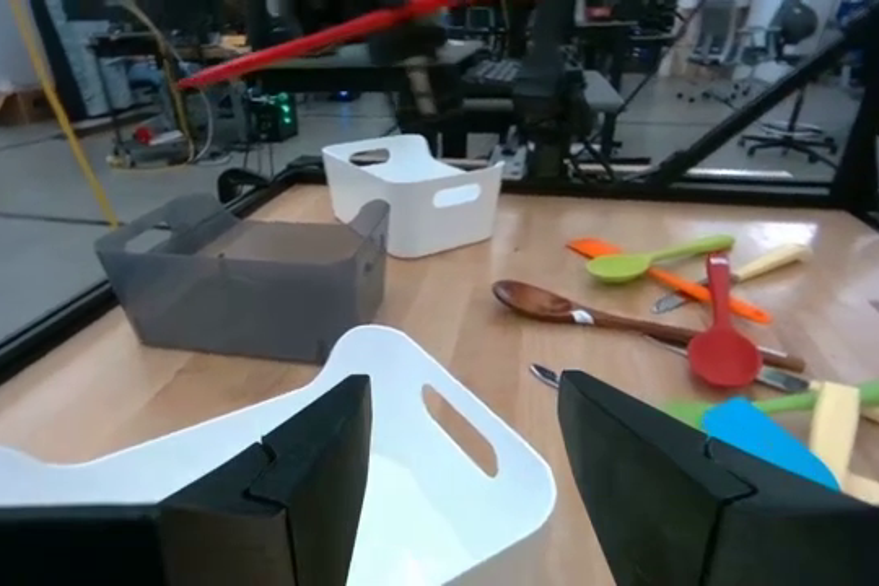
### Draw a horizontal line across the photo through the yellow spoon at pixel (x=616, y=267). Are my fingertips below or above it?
Below

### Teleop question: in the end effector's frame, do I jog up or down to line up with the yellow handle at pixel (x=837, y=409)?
Down

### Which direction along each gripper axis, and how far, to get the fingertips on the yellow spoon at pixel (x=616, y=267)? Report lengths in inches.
Right 6.8 inches; down 3.2 inches; forward 14.1 inches

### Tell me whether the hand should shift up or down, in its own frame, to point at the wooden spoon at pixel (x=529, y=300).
Down

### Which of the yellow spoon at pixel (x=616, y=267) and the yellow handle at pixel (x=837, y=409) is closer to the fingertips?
The yellow handle

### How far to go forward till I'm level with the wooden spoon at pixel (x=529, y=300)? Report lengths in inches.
12.0 inches

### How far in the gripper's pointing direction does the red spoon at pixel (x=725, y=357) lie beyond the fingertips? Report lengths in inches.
8.4 inches

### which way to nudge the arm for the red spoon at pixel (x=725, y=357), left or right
Right

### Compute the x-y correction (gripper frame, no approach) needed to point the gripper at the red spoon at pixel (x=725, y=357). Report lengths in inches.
Right 7.6 inches; down 3.9 inches

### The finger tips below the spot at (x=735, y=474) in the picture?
No

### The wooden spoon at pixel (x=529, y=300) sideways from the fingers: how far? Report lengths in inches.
Right 3.3 inches

